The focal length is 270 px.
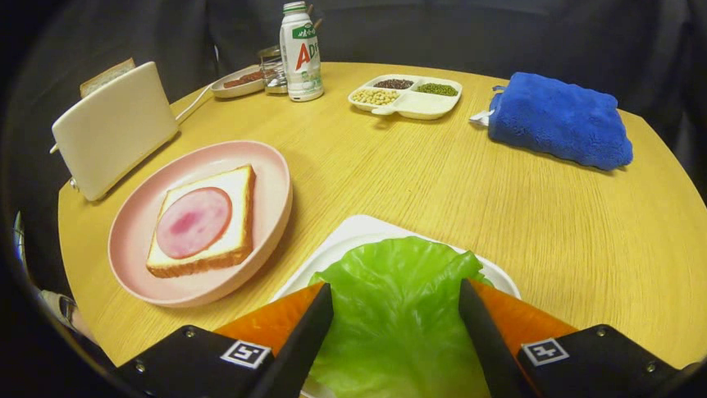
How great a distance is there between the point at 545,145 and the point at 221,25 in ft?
3.916

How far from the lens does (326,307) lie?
5.17 inches

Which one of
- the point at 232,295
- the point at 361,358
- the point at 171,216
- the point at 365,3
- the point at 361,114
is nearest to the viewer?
the point at 361,358

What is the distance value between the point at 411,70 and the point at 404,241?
51.3cm

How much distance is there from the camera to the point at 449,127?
12.36 inches

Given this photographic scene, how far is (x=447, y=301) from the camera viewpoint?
0.437ft

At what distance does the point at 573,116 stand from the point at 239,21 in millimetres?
1093

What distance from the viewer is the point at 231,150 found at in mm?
290

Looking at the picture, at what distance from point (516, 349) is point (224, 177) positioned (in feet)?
0.880

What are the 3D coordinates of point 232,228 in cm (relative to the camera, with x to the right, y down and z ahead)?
(-9.5, 2.7, 19.4)

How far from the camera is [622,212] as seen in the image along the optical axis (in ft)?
0.542

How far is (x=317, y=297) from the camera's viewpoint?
12.9 centimetres

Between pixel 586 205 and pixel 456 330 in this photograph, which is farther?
pixel 586 205

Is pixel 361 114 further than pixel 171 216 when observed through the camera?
Yes

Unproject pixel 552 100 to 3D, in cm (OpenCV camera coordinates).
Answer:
(22.3, -12.9, 22.4)

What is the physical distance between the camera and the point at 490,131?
27.6 centimetres

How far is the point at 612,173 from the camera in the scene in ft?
0.677

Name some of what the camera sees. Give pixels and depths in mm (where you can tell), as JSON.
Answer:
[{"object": "white tray", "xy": [360, 234], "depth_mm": 199}, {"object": "toaster", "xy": [114, 124]}, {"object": "blue cloth", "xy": [561, 120], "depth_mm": 213}, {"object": "table", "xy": [523, 207], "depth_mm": 201}, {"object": "pink plate", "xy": [139, 240]}, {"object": "leafy greens", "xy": [399, 337], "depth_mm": 121}]
